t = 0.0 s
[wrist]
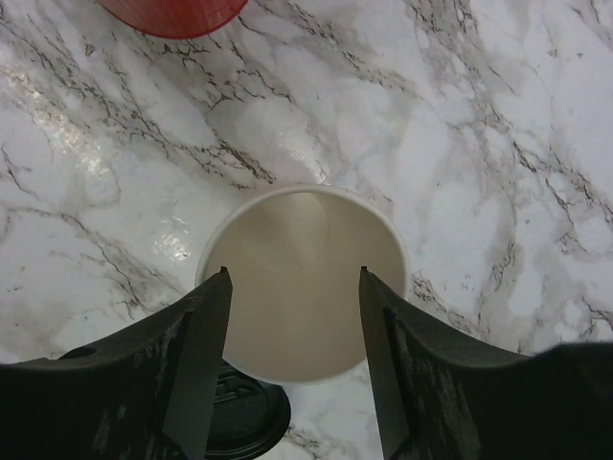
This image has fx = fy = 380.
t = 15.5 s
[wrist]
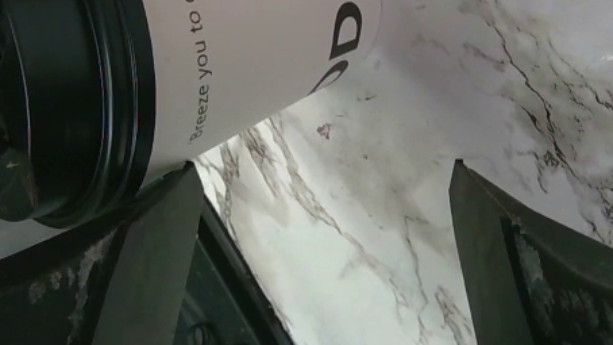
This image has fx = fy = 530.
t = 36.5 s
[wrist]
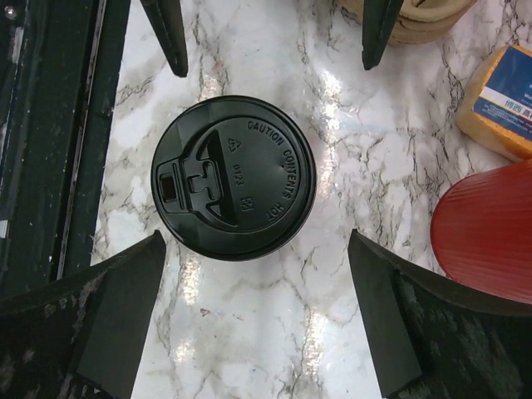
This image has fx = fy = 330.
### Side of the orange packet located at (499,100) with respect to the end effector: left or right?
right

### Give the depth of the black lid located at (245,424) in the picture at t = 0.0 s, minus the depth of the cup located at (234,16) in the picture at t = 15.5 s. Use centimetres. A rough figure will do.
16 cm

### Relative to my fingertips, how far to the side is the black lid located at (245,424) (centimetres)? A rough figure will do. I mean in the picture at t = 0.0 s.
left: 4 cm

